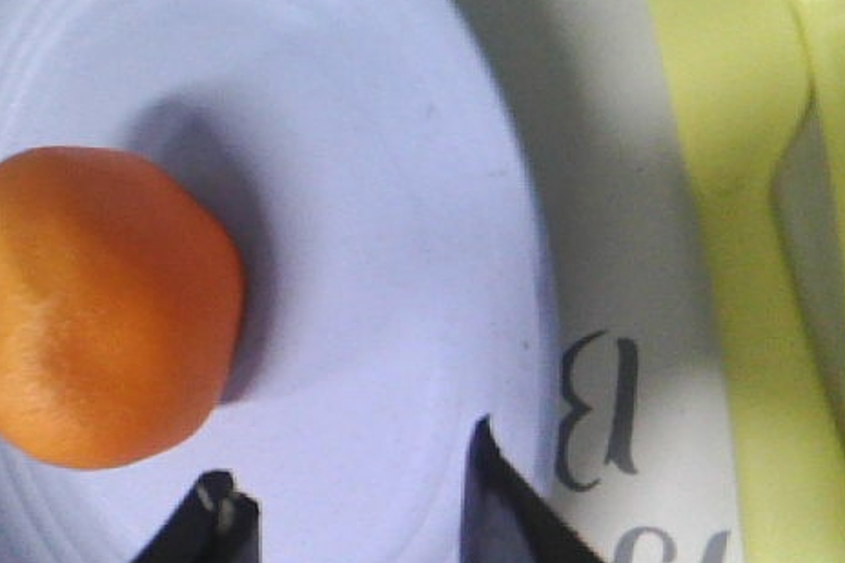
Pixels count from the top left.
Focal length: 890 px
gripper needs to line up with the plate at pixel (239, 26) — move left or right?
left
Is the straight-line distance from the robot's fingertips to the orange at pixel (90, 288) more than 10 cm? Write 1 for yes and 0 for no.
0
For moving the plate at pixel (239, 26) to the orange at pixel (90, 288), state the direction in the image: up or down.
down
